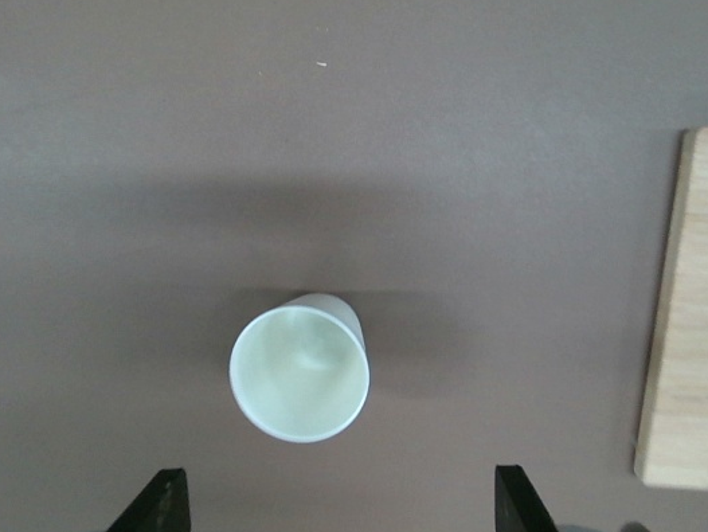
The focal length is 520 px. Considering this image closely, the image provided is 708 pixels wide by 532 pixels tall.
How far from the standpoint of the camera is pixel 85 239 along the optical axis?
1.179ft

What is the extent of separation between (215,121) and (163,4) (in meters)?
0.076

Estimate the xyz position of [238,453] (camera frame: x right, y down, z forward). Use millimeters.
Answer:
(-84, 136, 375)

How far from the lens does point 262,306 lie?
35.6 cm

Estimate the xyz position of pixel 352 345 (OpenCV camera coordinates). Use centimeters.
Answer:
(-0.1, 5.4, 34.9)

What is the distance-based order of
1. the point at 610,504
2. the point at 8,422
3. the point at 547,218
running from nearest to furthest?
the point at 547,218 < the point at 610,504 < the point at 8,422

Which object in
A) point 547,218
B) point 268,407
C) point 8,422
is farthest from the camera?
point 8,422

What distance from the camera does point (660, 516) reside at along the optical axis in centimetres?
35.3

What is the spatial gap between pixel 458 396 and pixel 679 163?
0.674 feet

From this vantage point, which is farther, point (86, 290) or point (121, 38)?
point (86, 290)

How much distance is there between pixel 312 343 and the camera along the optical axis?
35.6cm

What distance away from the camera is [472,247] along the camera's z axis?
0.336m

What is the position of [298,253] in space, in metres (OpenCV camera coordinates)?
(-0.036, -0.008, 0.348)

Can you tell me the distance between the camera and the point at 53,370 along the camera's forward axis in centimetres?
37.7

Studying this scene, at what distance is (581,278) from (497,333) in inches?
2.55

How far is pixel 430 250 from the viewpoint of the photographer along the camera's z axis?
0.339 metres

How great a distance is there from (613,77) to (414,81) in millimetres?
121

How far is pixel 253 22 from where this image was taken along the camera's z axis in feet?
1.071

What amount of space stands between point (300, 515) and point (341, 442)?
67mm

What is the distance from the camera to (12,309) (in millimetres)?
372

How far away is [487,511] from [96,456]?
0.953 feet

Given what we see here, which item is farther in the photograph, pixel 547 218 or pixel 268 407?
pixel 547 218

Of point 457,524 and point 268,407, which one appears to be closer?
point 268,407
